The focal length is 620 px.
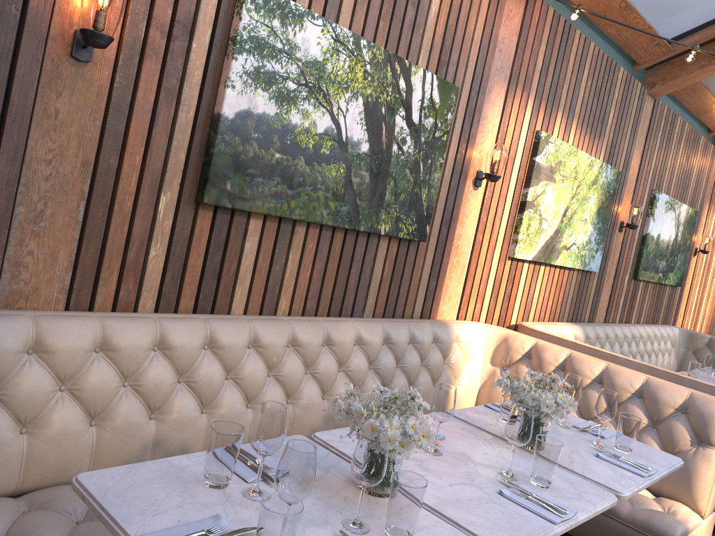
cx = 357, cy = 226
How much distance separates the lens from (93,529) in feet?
6.33

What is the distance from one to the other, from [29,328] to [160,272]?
0.61m

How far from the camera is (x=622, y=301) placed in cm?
667

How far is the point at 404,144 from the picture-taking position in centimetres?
358

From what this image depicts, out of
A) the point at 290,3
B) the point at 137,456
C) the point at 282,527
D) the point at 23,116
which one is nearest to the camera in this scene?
the point at 282,527

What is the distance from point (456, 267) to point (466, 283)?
0.18 metres

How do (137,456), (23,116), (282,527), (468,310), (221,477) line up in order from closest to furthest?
1. (282,527)
2. (221,477)
3. (23,116)
4. (137,456)
5. (468,310)

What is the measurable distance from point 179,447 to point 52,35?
165 cm

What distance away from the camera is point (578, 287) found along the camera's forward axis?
579cm

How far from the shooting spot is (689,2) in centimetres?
502

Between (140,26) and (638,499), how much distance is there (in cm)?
325

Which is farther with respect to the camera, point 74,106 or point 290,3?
point 290,3

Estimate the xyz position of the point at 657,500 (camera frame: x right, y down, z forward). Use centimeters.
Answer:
(159, 145, 327)

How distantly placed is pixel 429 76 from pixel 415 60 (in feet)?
0.40

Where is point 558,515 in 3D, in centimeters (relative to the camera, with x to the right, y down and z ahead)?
(62, 88, 189)

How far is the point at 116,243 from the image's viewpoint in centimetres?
251

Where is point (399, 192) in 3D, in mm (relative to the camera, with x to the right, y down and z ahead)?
(247, -200, 3617)

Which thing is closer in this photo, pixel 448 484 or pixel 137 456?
pixel 448 484

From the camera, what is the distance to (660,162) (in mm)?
6763

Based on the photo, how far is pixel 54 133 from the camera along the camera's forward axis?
2.28m

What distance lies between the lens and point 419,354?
376cm

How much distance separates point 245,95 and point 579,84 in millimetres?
3375
